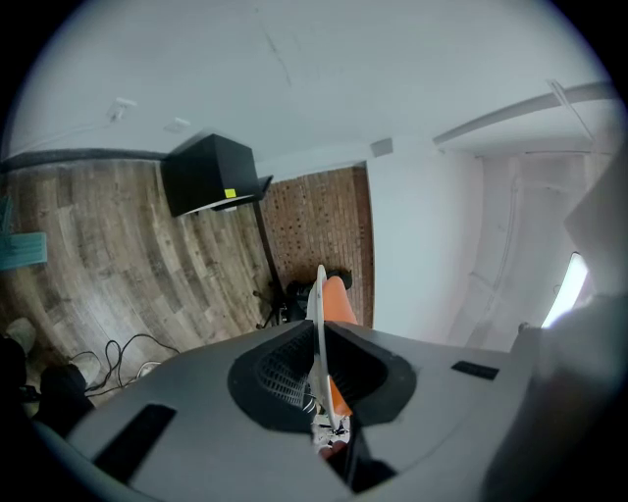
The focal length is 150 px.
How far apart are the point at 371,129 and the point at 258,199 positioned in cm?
104.4

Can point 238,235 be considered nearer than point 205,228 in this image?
No

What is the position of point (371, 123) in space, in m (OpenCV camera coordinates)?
(0.403, -0.896, 0.816)

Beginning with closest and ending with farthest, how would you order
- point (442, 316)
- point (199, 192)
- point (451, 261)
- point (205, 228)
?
point (199, 192), point (205, 228), point (451, 261), point (442, 316)

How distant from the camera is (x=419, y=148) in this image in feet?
3.569

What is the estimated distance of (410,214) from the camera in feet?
4.922

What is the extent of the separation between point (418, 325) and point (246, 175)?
3.068 meters

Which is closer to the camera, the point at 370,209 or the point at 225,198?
the point at 225,198

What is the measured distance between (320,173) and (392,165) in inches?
31.49

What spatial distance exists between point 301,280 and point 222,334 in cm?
125.3

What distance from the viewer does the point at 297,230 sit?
73.10 inches

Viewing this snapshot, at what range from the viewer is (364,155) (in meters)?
1.316

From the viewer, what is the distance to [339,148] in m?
1.313

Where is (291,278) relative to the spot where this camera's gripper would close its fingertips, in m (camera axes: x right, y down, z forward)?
(-0.330, 0.371, 1.985)

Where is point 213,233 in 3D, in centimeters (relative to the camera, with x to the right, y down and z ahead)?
(-85.2, -13.4, 110.9)

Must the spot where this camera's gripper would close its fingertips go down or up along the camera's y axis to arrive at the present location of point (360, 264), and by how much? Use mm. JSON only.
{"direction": "down", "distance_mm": 143}

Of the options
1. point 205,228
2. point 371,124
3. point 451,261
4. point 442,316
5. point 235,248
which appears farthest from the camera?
point 442,316

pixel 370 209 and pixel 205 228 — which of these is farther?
pixel 370 209

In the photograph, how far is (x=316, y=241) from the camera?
6.173ft

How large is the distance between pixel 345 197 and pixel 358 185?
0.205 meters

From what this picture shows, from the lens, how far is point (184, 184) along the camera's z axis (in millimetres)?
631

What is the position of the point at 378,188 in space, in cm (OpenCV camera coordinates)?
(68.9, -65.8, 145.6)

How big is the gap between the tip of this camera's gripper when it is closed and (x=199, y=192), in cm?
89.1

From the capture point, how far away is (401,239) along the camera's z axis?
1.614 meters

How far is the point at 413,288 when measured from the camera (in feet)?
5.981

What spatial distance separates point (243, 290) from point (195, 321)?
63.1 cm

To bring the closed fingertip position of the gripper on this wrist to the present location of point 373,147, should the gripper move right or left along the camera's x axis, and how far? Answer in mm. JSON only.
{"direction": "right", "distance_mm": 590}
